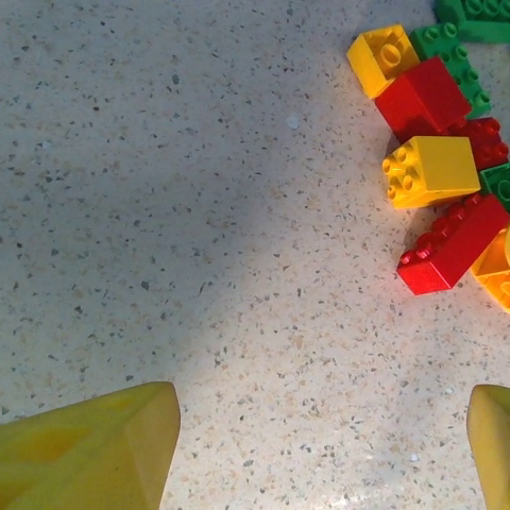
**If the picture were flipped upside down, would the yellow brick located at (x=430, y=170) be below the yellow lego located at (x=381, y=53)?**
no

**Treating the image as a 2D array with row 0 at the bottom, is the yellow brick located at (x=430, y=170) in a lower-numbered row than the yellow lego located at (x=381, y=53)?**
yes

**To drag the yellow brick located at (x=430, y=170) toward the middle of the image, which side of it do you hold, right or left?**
left

